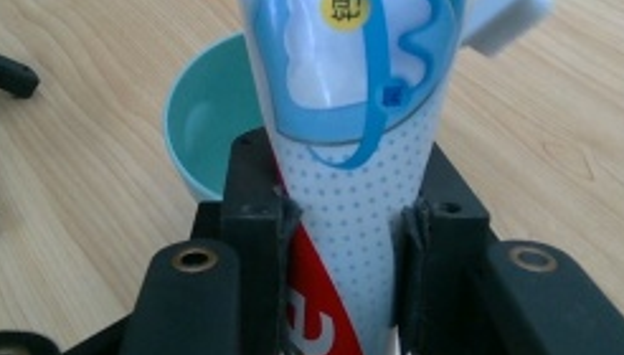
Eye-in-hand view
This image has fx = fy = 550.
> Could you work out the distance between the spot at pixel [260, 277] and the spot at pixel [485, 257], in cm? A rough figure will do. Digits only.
3
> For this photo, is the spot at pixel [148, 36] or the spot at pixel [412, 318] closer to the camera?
spot at pixel [412, 318]
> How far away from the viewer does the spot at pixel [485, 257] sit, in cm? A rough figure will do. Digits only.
7
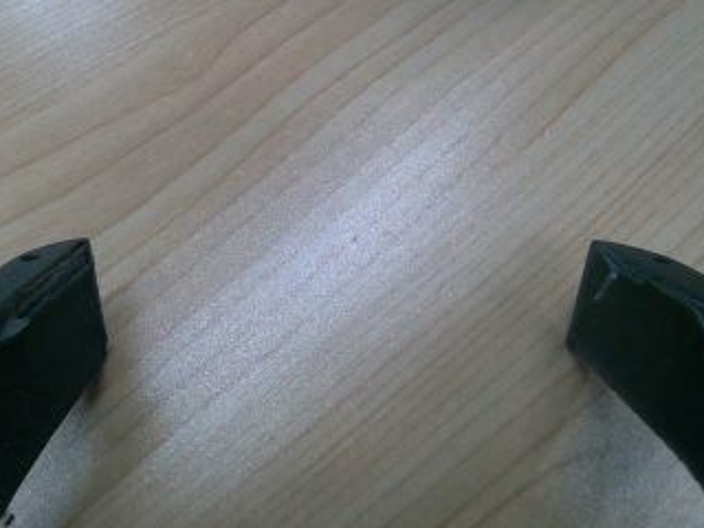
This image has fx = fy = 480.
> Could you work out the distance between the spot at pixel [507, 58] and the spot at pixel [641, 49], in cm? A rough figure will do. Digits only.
4
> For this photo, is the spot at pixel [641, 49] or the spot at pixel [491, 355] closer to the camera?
spot at pixel [491, 355]
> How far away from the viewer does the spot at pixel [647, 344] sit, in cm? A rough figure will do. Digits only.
7
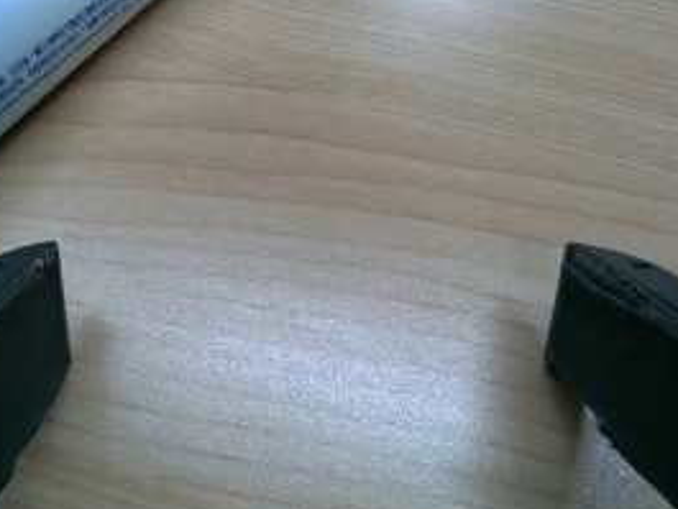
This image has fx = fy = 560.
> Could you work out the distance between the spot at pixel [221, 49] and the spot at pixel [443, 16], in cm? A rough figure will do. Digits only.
6
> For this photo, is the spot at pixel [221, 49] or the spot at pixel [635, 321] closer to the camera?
spot at pixel [635, 321]
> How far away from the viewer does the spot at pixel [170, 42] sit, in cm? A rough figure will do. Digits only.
13
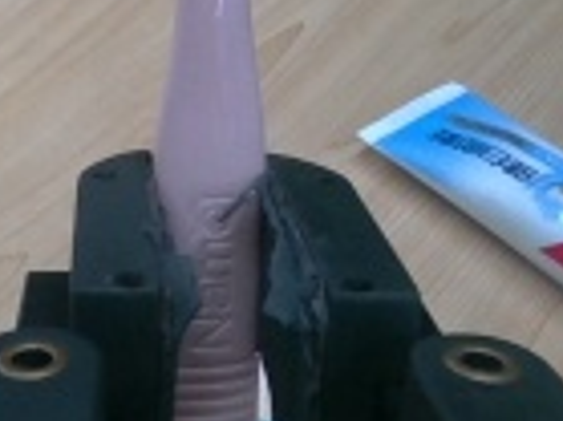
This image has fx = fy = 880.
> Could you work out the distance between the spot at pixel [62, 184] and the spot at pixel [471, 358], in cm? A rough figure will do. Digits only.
25
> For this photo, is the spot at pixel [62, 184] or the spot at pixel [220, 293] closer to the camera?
spot at pixel [220, 293]
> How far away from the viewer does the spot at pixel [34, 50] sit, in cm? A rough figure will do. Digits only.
36
